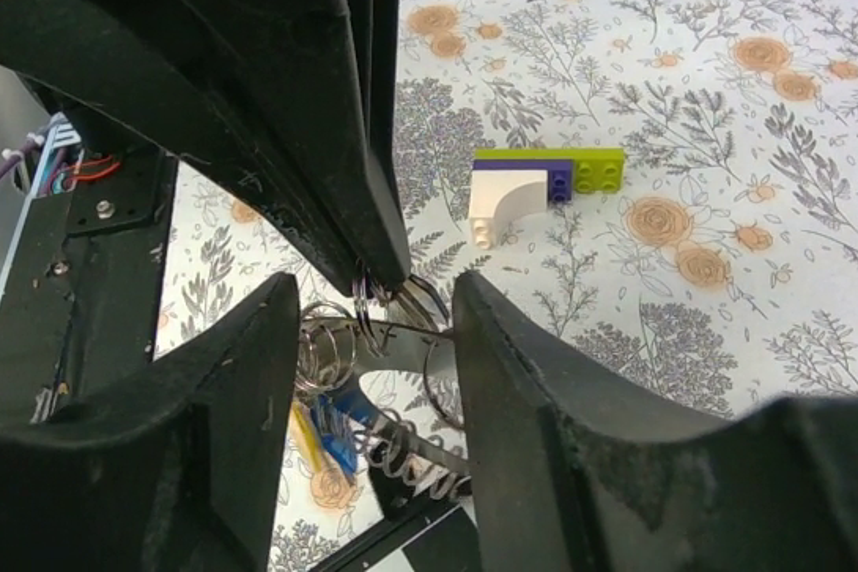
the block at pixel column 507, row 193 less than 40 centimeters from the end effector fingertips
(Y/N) Y.
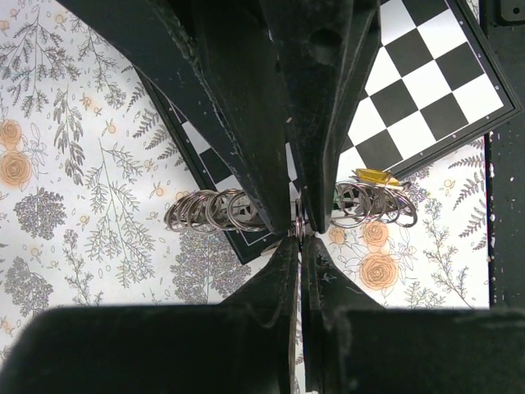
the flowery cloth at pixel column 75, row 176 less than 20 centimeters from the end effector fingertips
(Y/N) N.
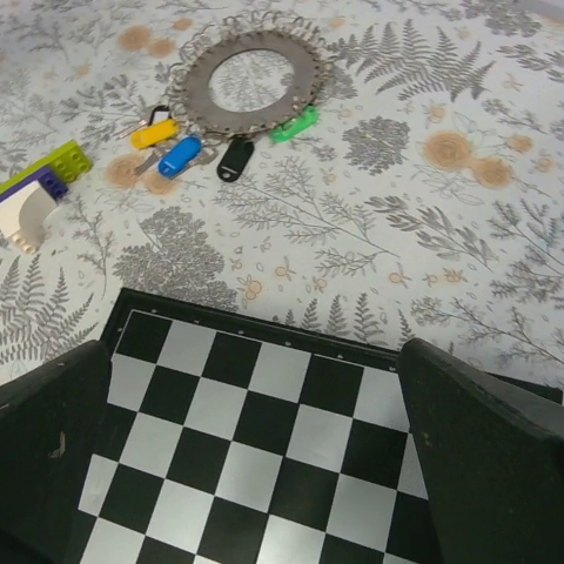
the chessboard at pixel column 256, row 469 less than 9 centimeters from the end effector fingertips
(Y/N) N.
